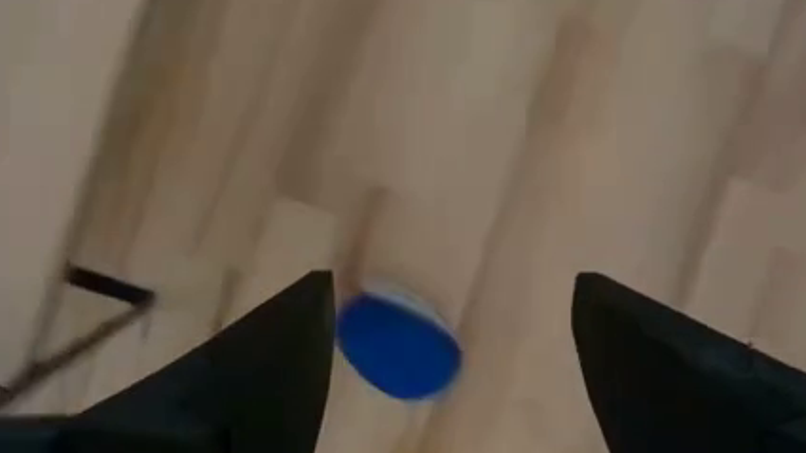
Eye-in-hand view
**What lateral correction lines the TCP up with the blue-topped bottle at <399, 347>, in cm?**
1.5 centimetres to the left.

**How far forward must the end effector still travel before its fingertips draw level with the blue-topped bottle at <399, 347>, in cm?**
15.5 centimetres.

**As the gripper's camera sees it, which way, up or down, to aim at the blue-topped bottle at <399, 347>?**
Down.

